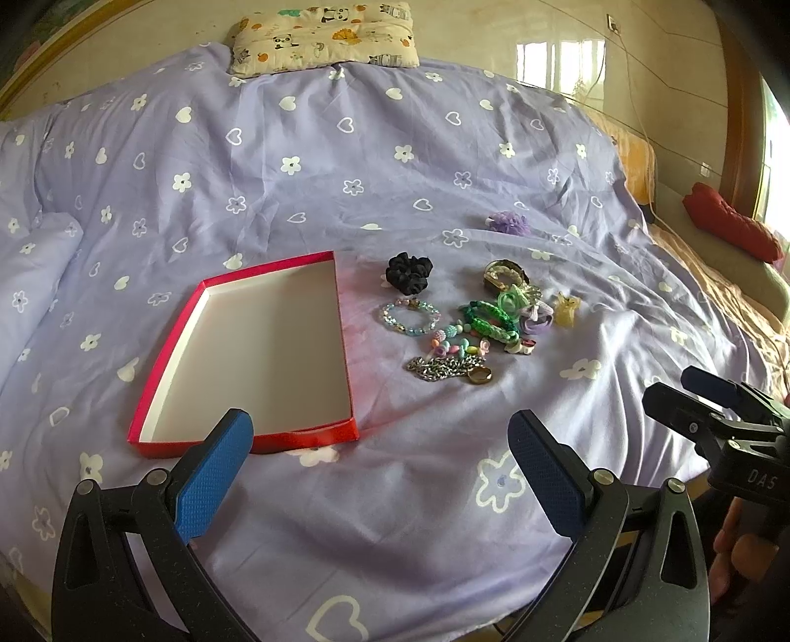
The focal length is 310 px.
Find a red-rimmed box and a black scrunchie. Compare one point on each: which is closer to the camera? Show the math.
Red-rimmed box: pixel (253, 341), depth ≈ 32.3 cm
Black scrunchie: pixel (407, 275), depth ≈ 35.6 cm
Compare the depths: 32.3 < 35.6
Closer: red-rimmed box
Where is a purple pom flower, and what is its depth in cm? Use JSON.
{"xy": [503, 221], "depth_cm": 49.2}
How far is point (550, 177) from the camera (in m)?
0.596
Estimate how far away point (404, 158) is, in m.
0.593
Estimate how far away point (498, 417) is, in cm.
21.7
